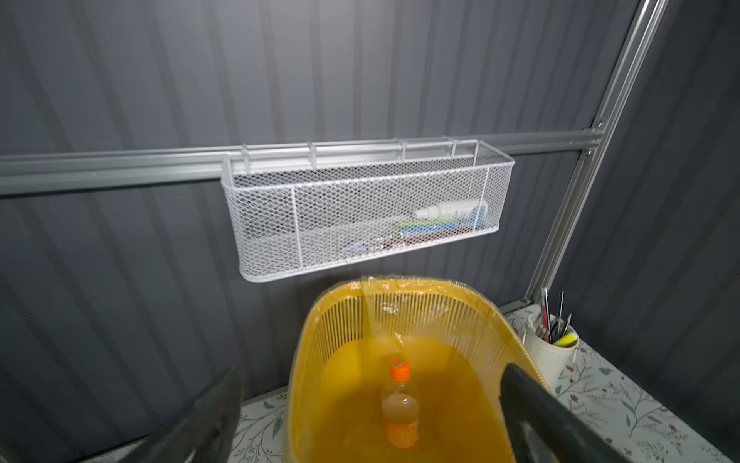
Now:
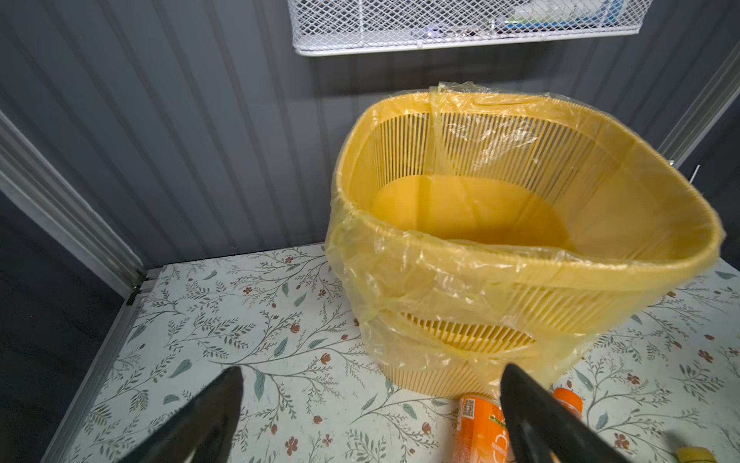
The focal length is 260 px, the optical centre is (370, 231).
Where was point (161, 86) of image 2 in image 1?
[91, 286]
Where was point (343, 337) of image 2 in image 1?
out of view
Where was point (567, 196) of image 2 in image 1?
[478, 359]
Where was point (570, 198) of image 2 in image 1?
[480, 361]
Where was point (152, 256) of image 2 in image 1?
[38, 461]
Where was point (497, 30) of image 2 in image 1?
[406, 241]
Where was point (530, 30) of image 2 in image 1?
[428, 238]
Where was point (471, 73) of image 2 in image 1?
hidden
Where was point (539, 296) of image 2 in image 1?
out of view
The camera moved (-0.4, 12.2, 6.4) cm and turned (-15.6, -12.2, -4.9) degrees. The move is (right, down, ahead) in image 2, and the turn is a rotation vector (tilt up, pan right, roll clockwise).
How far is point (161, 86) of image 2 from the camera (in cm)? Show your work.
In image 1: (91, 286)
Lens distortion: small, but non-square pixels can throw off triangulation
Depth by eye ≈ 35.7 cm
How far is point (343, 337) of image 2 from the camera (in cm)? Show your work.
In image 1: out of view, so can't triangulate
Depth by eye ≈ 42.5 cm
